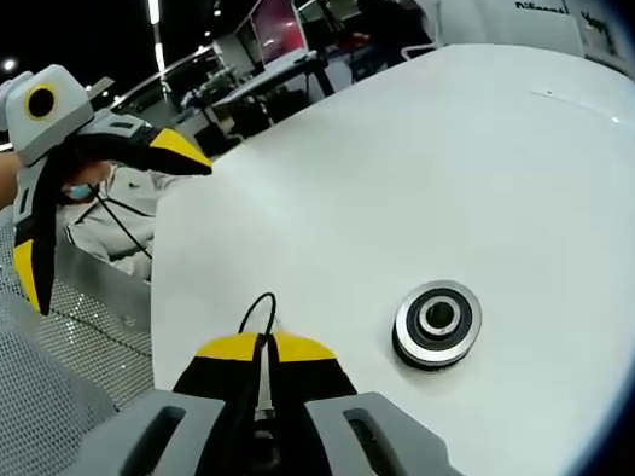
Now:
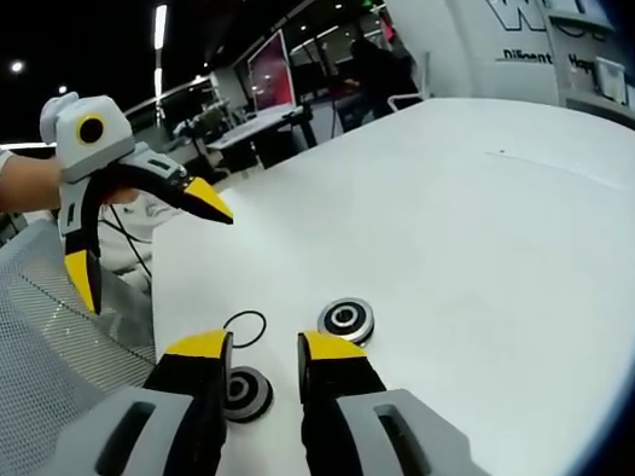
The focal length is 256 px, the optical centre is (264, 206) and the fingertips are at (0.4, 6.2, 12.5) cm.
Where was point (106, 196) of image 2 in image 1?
[72, 174]
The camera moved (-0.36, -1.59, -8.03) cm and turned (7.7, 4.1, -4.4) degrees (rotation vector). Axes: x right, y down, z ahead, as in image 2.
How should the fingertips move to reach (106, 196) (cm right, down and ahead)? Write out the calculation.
In image 1: (72, 174)
Lens distortion: too large to triangulate
Depth: about 22.6 cm
Right of the camera: about -16.1 cm
Down from the camera: about -1.0 cm
Offset = (right, down, depth) - fingertips = (-16.1, -1.0, 22.6) - (0.4, 6.2, 12.5) = (-16.5, -7.2, 10.1) cm
Is that point where the fingertips would close? no
